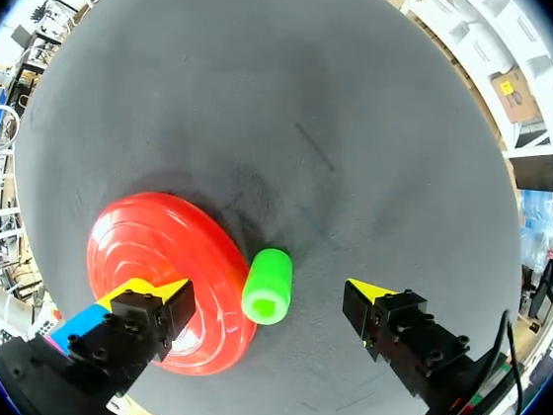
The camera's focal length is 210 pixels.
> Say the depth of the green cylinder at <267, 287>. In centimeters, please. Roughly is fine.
About 9 cm from the camera.
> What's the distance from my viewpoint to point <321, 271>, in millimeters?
Maybe 138 mm.
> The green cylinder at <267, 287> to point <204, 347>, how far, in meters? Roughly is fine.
About 0.09 m.
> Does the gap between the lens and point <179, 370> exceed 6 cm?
Yep.
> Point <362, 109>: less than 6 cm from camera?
Nope.
